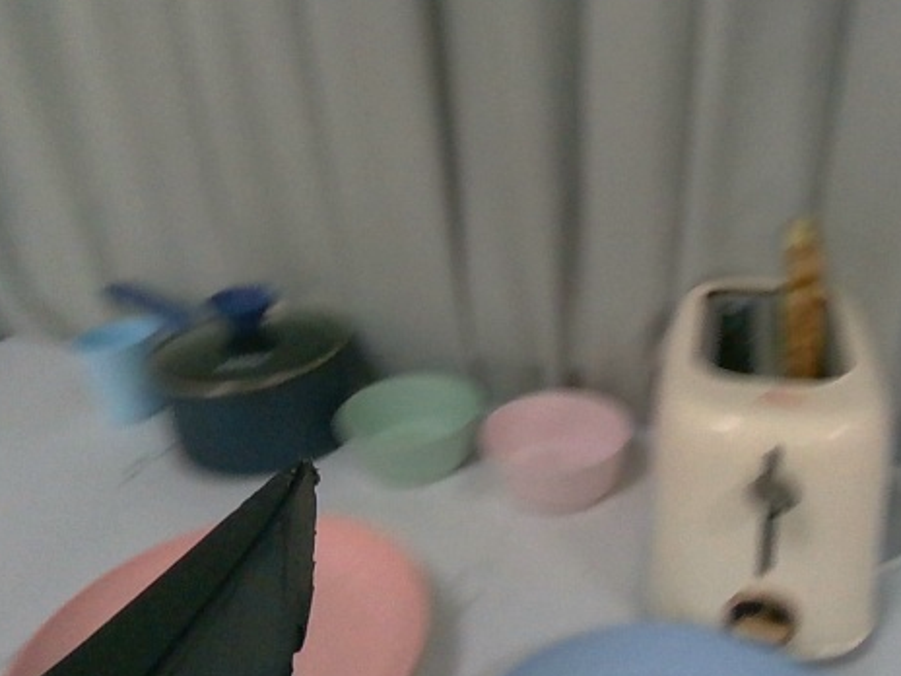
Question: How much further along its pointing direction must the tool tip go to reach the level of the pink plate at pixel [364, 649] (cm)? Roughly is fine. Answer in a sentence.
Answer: Along where the gripper points, the separation between its tips and the pink plate at pixel [364, 649] is 22 centimeters.

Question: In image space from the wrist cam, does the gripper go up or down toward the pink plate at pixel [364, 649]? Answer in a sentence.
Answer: To line up on the pink plate at pixel [364, 649], the camera view shows the gripper should go down.

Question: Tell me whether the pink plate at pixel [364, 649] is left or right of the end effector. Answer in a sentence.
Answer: Aligning the TCP with the pink plate at pixel [364, 649] requires a shift to the left.

